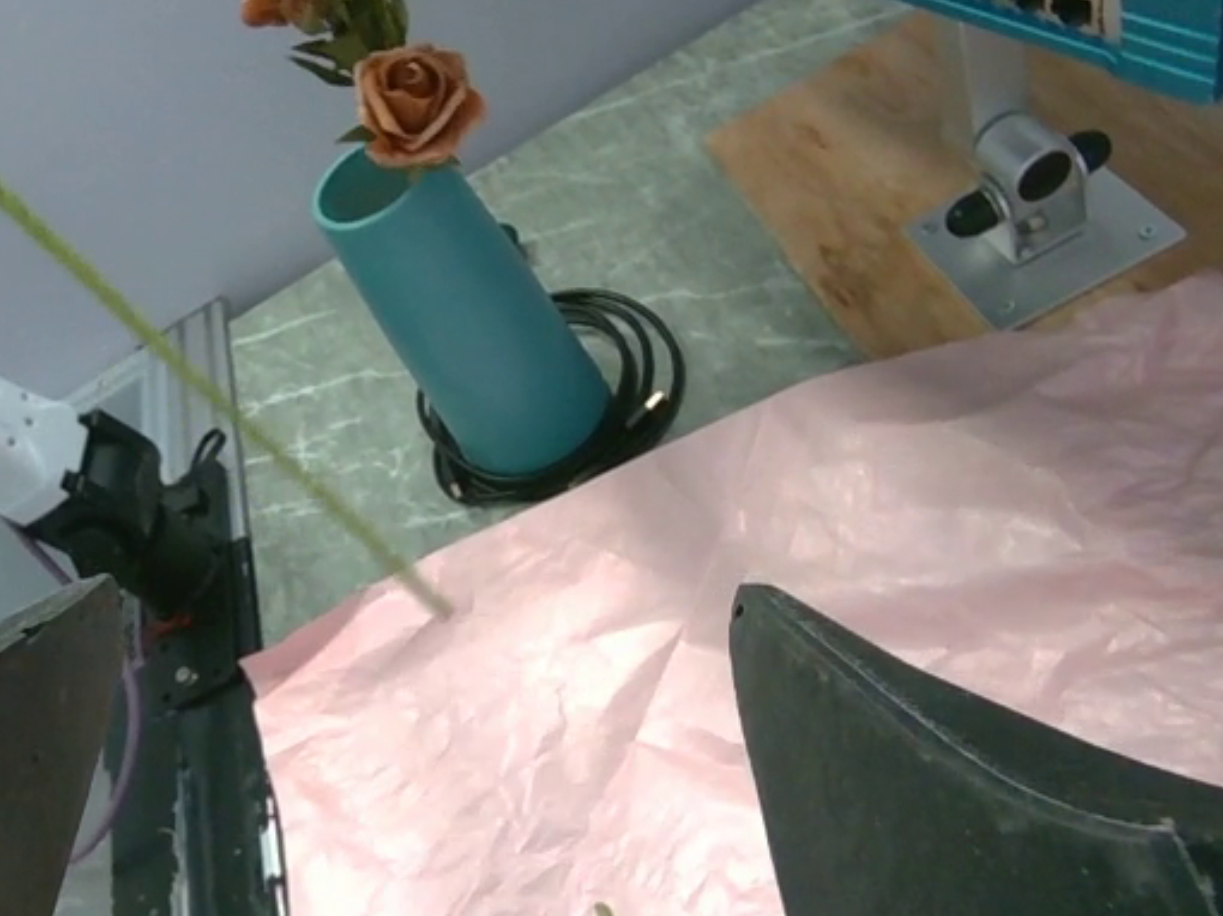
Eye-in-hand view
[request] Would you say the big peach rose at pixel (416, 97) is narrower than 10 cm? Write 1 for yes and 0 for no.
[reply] 1
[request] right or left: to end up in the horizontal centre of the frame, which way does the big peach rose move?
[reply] Right
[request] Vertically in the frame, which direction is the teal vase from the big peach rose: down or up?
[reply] Down
